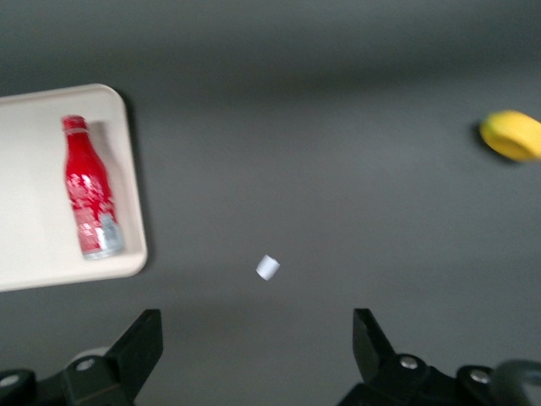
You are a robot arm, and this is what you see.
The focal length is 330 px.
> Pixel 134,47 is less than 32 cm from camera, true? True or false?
False
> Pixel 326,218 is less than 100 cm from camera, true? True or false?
True
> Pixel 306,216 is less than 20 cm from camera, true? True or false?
False
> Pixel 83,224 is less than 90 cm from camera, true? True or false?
True
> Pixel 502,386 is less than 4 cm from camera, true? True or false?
False
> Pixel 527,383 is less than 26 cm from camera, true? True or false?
True
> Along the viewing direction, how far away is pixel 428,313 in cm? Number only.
46
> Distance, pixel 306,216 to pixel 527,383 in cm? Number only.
36
